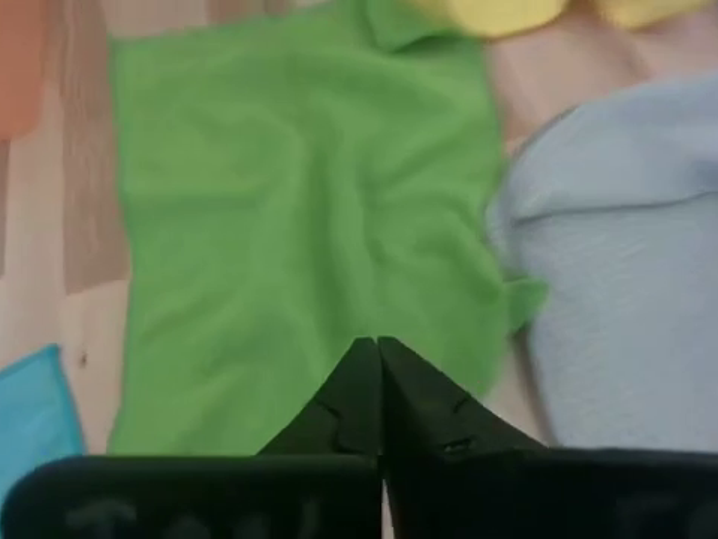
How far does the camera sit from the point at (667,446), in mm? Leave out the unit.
259

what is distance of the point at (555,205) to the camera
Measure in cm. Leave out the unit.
30.9

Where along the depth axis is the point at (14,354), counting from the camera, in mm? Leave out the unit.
291

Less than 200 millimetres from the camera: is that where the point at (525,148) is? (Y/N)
N

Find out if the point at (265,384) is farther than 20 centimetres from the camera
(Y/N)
Y

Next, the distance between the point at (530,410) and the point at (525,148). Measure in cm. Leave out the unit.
17.1

